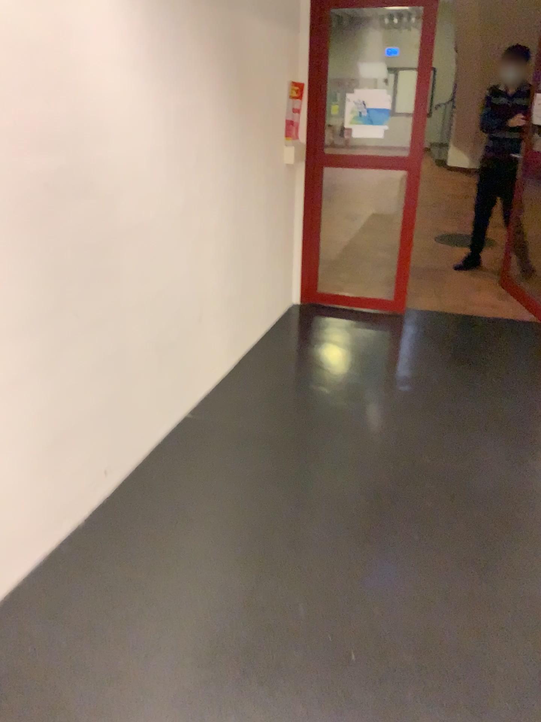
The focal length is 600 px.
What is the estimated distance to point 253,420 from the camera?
3012 millimetres

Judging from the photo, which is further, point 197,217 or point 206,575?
point 197,217

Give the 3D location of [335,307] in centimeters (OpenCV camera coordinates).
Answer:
(49, -34, 450)

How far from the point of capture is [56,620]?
1811mm

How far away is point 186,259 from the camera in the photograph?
2811mm

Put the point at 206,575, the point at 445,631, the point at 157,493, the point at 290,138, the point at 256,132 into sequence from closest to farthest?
the point at 445,631, the point at 206,575, the point at 157,493, the point at 256,132, the point at 290,138

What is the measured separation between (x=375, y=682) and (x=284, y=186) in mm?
3223

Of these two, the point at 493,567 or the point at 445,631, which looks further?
the point at 493,567

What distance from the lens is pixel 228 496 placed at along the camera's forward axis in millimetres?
2424

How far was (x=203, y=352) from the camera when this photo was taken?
3.16 meters

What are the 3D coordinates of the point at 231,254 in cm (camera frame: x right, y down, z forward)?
(-21, -55, 333)

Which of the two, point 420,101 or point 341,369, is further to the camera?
point 420,101

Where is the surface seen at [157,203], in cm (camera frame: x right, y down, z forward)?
(-46, -62, 247)

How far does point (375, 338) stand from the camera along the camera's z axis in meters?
4.02

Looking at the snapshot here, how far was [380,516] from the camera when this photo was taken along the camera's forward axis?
7.63 feet

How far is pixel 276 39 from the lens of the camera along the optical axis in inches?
147

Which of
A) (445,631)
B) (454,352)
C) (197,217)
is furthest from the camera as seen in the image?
(454,352)

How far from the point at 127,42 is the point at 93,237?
71 centimetres

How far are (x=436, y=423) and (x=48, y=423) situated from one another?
188 cm

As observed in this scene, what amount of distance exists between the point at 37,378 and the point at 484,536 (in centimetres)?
168

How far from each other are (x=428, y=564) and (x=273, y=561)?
0.54 meters

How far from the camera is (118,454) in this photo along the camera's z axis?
247 cm

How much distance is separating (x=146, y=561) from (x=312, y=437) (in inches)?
42.0
